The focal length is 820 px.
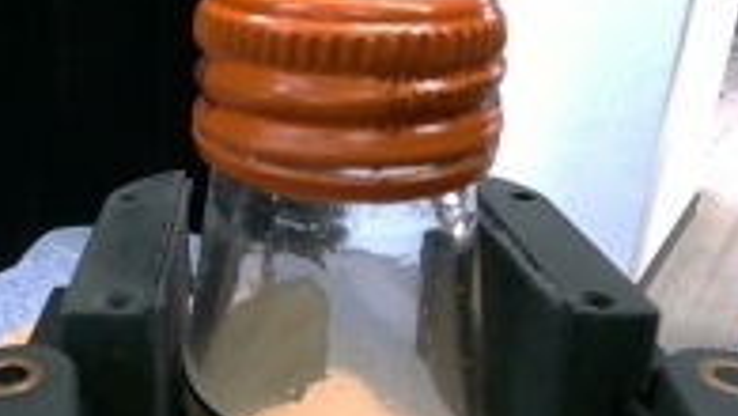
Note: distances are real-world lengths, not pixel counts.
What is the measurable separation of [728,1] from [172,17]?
133.8cm

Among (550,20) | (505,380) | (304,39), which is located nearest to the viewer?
(304,39)

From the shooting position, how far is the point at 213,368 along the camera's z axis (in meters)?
0.083

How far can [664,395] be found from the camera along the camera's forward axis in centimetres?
7.8

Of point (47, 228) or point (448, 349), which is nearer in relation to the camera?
point (448, 349)

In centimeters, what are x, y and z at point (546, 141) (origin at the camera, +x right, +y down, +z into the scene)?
(37.1, -14.3, 183.2)

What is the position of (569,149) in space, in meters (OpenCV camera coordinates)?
(0.415, -0.126, 1.822)

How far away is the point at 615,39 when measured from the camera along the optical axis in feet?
5.583

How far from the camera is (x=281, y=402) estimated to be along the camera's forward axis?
8.0cm

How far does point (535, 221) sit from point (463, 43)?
0.100 ft

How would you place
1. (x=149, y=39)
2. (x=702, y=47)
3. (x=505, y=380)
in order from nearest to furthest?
1. (x=505, y=380)
2. (x=149, y=39)
3. (x=702, y=47)

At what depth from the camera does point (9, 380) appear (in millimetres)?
69

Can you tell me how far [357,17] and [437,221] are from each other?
0.070 feet

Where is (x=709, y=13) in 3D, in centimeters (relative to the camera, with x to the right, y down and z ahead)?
(71.3, -41.6, 186.1)

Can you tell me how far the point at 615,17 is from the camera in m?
1.687

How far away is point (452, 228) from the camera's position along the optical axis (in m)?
0.083

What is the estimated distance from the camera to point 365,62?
0.072m

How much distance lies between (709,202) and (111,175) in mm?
1853

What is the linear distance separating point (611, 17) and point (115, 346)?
173.3 cm

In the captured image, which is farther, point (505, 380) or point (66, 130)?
point (66, 130)

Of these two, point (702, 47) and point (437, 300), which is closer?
point (437, 300)

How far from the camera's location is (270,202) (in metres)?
0.078
